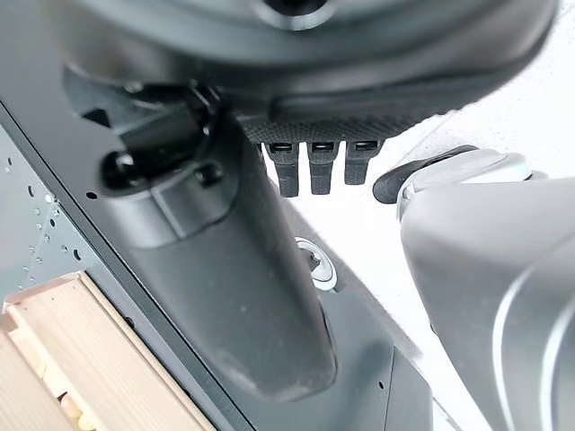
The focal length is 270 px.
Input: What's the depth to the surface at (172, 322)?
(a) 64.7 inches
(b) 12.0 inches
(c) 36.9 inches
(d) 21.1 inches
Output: b
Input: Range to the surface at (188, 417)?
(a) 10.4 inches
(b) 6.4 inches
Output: a
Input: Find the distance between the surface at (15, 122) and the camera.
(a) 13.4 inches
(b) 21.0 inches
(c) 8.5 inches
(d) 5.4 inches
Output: a
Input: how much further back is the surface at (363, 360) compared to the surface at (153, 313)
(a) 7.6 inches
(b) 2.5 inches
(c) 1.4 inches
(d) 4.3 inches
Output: a
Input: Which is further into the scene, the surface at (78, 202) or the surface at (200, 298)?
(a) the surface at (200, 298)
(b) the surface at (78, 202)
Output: b
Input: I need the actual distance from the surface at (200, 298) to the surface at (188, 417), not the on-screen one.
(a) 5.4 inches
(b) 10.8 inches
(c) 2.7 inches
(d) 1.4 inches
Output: b
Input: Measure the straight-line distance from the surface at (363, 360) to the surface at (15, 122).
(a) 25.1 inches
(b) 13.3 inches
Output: a
